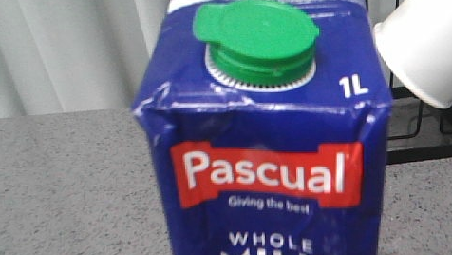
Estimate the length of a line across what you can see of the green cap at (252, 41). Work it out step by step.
Real span ≈ 3.3 cm
Opposite edges: (195, 37), (316, 47)
Span in pixels = √((316 − 195)² + (47 − 37)²) = 121 px
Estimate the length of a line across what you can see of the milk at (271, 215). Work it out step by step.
Real span ≈ 6.6 cm
Opposite edges: (165, 215), (380, 215)
Span in pixels = 380 − 165 = 215 px
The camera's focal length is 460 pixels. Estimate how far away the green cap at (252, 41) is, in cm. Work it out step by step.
Distance from the camera = focal length × real span ÷ span in pixels = 460 × 3.3 ÷ 121 = 12.5 cm
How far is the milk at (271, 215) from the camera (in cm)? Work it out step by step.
Distance from the camera = focal length × real span ÷ span in pixels = 460 × 6.6 ÷ 215 = 14.1 cm
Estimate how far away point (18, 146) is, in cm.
51.2
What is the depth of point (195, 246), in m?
0.150
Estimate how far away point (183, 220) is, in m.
0.144
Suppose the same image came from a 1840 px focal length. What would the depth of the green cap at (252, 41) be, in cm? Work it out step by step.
Distance from the camera = focal length × real span ÷ span in pixels = 1840 × 3.3 ÷ 121 = 50.2 cm
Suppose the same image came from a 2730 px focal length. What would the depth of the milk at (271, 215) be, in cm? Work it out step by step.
Distance from the camera = focal length × real span ÷ span in pixels = 2730 × 6.6 ÷ 215 = 83.8 cm
